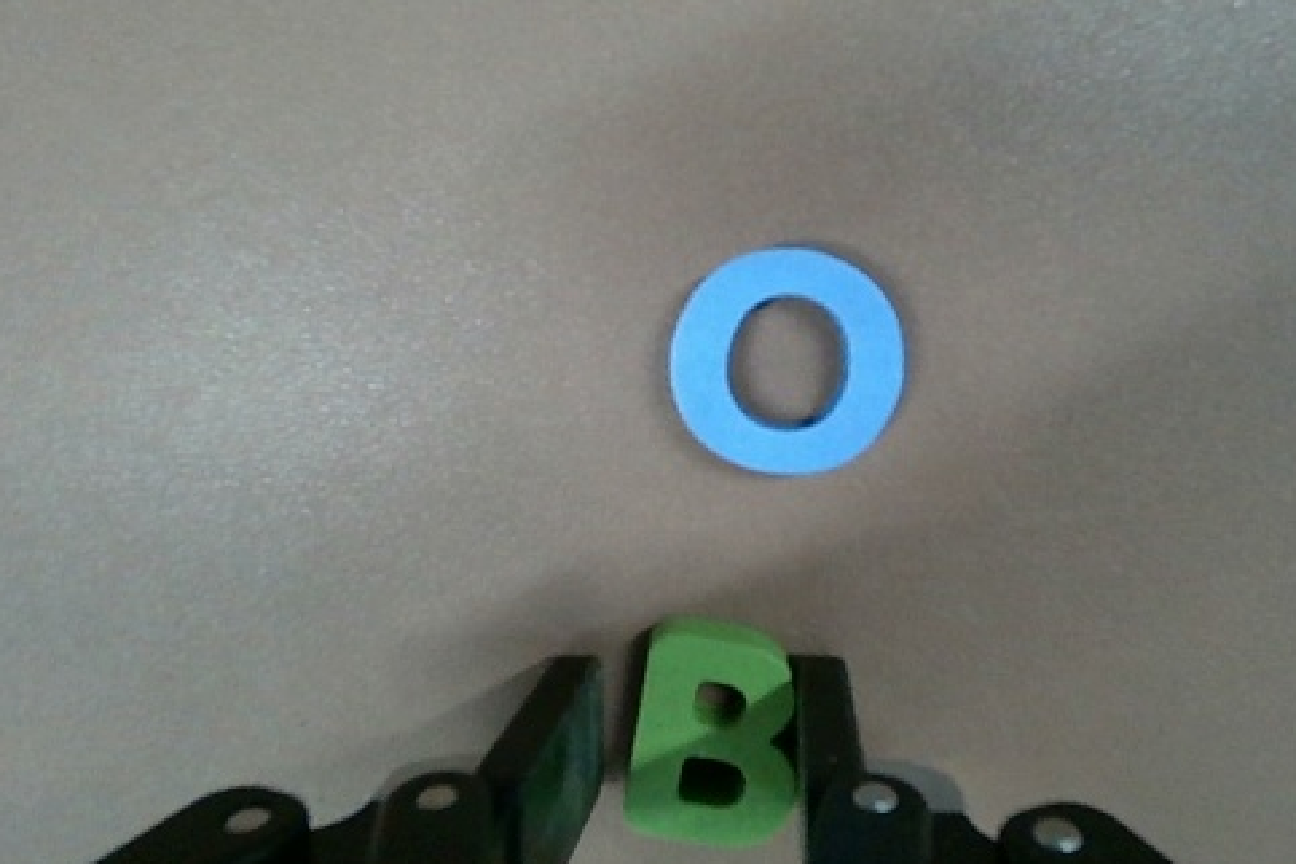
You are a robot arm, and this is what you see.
how long is the small green letter at pixel (712, 782)
Reply in plain English. 3.1 cm, roughly.
Compared to 4 cm, is the small green letter at pixel (712, 782) wider? Return a boolean. false
What's the z-distance of the small green letter at pixel (712, 782) from the camera? Reply in plain English. 15.3 cm from the camera.
